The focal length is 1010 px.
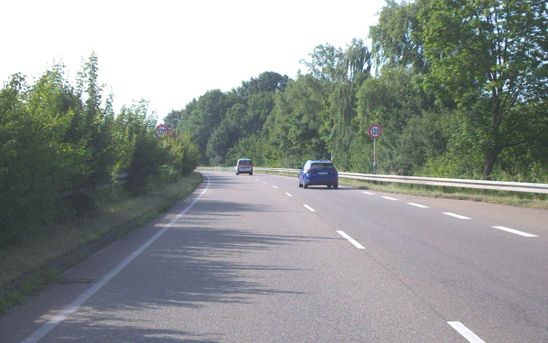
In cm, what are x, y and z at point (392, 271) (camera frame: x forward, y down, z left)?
(1383, 136, -162)

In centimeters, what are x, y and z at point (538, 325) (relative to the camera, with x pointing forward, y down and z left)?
(941, 142, -246)

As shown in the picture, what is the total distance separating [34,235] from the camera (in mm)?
14599

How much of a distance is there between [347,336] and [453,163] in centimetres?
4331

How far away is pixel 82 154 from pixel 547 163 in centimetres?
2402

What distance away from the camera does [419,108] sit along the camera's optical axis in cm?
5894

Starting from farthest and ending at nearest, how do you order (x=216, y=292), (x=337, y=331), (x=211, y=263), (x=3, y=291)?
(x=211, y=263) → (x=216, y=292) → (x=3, y=291) → (x=337, y=331)

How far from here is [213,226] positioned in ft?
74.3

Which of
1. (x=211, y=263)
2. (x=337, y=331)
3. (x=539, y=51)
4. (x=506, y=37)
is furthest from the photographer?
(x=539, y=51)

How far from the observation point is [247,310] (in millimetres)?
10184

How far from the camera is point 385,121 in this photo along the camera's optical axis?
60532 millimetres

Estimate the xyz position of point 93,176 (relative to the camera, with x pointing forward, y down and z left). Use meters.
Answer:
(18.68, 0.09, 3.35)

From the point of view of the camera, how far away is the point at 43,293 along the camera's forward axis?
36.7 ft

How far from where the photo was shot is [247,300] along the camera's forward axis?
10.9 meters

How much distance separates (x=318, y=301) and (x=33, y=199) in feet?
16.0

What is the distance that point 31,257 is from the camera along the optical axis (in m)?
13.0

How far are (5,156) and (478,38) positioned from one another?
28.7m

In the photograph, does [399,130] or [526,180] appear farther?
[399,130]

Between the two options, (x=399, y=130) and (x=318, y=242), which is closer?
(x=318, y=242)

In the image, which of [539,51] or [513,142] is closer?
[513,142]

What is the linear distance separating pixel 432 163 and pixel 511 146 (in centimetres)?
1540

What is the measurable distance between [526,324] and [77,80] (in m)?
12.6

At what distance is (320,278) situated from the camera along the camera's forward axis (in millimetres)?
12897
